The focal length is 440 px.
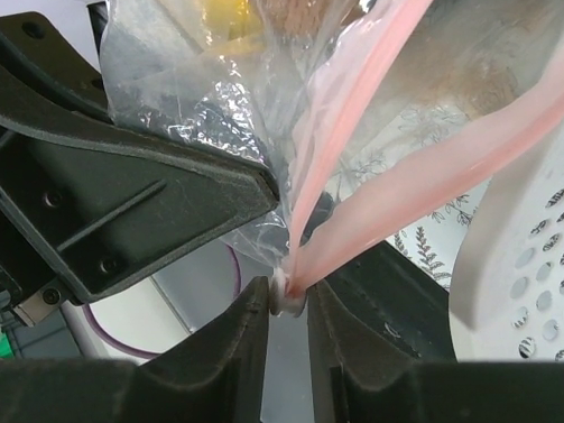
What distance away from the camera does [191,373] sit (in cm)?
6.9

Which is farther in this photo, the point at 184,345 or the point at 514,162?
the point at 514,162

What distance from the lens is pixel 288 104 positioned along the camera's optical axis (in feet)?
0.406

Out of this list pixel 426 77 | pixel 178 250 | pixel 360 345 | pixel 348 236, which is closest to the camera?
pixel 360 345

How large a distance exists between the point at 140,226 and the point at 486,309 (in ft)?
0.383

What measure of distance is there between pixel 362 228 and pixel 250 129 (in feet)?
0.147

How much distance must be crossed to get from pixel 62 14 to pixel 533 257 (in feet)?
2.056

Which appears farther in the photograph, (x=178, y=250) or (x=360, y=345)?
(x=178, y=250)

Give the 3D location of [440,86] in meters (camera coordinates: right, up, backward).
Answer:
(0.078, 0.061, -0.216)

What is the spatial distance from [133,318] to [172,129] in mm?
937

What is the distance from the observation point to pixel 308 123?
0.116m

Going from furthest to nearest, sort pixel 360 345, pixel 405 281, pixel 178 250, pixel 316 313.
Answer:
pixel 405 281 → pixel 178 250 → pixel 316 313 → pixel 360 345

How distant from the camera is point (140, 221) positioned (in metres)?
0.151

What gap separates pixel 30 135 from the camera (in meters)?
0.135

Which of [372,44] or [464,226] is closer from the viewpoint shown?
[372,44]

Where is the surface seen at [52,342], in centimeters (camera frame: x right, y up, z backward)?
(-116.9, -66.8, -222.5)

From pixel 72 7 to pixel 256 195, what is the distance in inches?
22.71

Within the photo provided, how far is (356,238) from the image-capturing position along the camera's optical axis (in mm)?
127

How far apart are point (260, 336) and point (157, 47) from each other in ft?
0.319

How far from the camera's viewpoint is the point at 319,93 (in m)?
0.112

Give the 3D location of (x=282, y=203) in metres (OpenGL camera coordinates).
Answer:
(0.000, 0.002, -0.135)

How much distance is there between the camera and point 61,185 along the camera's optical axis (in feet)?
0.504

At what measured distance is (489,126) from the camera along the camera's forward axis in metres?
0.104
